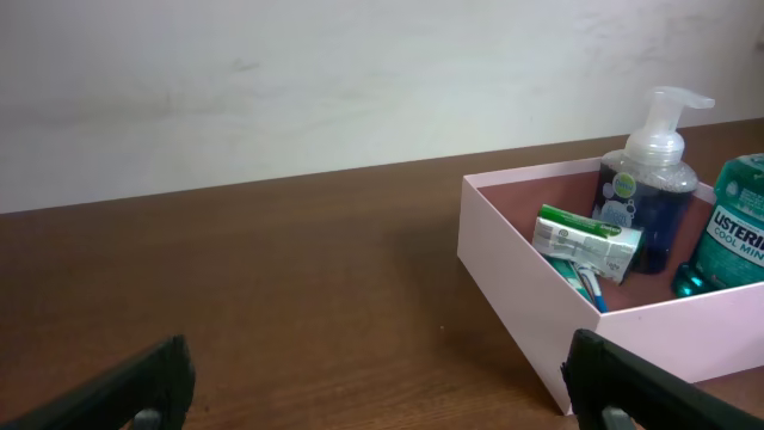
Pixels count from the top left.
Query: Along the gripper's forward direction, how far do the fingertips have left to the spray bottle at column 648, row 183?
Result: 24.3 centimeters.
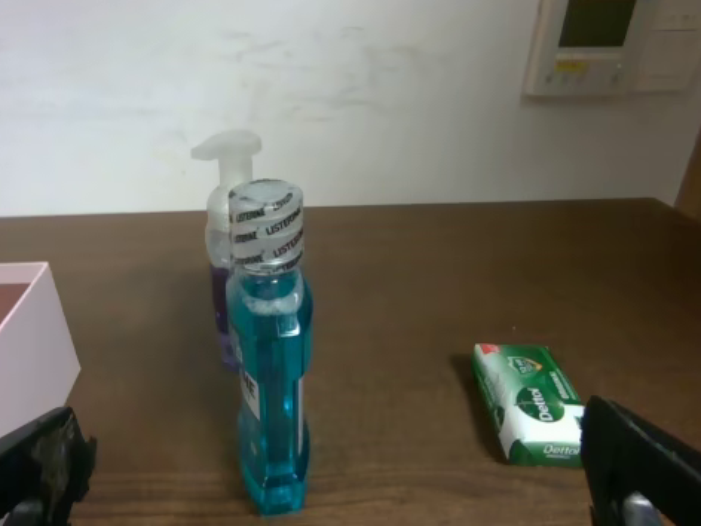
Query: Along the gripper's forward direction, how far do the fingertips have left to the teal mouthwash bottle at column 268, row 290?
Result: 10.8 centimeters.
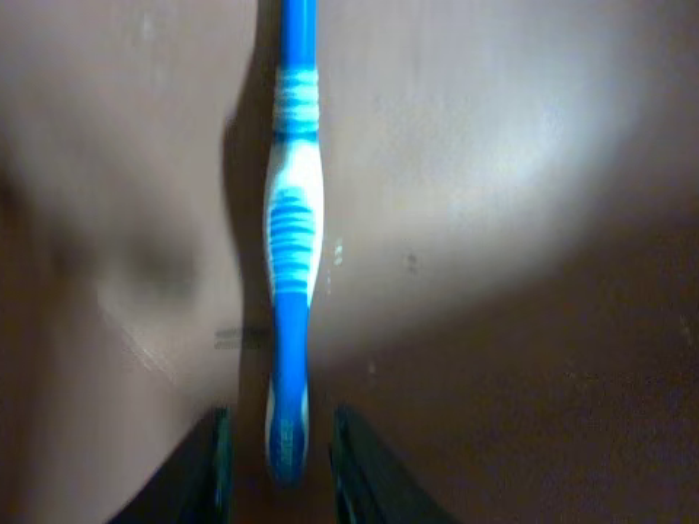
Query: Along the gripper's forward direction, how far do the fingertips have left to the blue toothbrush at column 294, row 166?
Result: 2.5 centimeters.
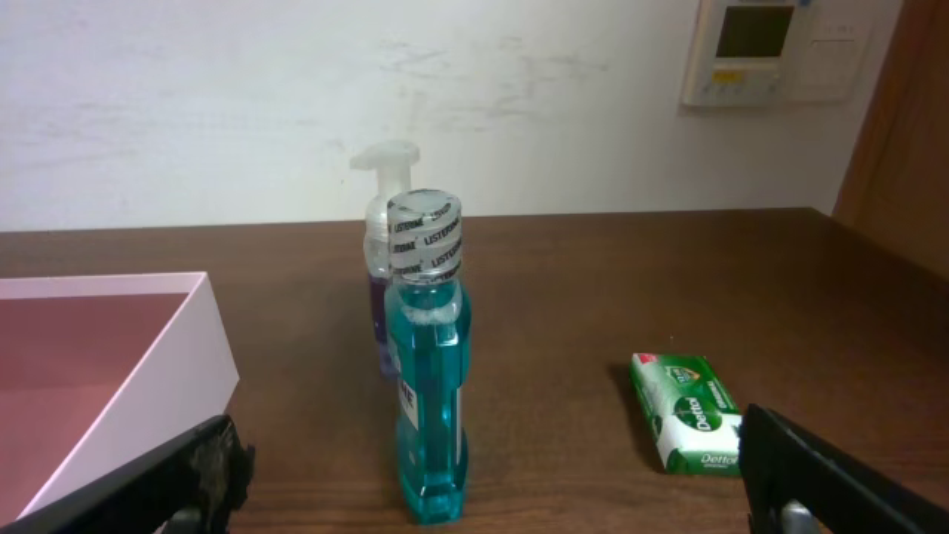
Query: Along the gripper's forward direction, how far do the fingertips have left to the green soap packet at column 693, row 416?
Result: 15.4 centimeters.
